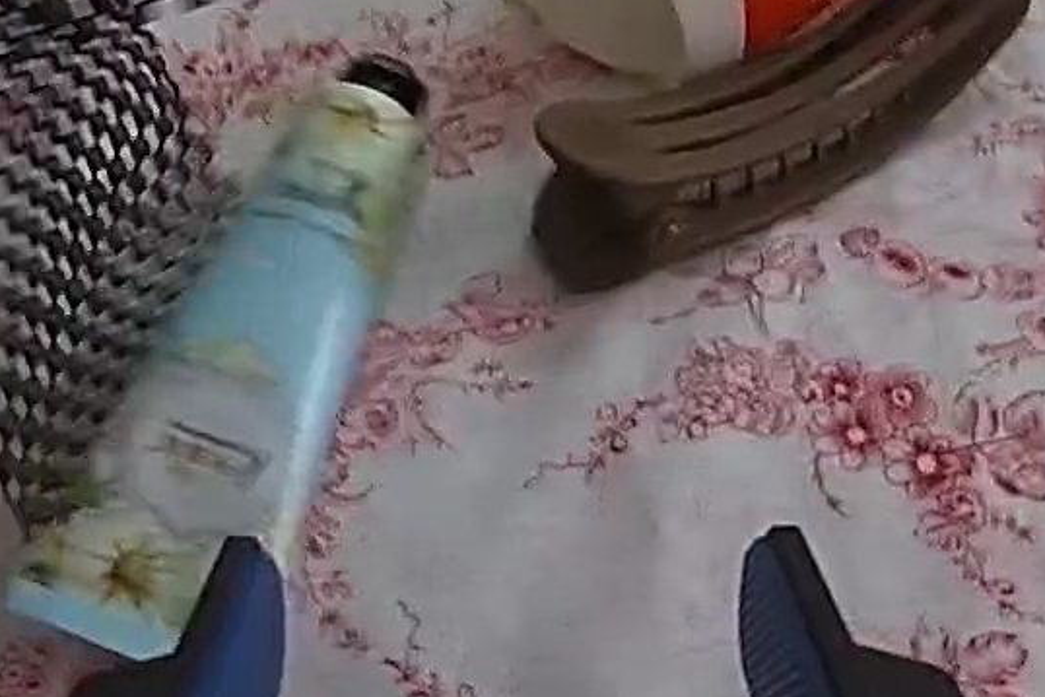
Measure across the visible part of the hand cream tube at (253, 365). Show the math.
Actual size: about 2.8 cm
Edges: (172, 317), (337, 416)
Size in the image = sqrt((337 - 172)^2 + (416 - 317)^2) = 192 px
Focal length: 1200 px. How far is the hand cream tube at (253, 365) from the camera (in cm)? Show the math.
Distance from the camera = focal length * actual size / size in the image = 1200 * 2.8 / 192 = 17.5 cm
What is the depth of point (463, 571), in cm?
16.4
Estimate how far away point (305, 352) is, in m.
0.172
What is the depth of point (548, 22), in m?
0.230
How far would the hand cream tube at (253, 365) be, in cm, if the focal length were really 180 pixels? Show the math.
Distance from the camera = focal length * actual size / size in the image = 180 * 2.8 / 192 = 2.6 cm
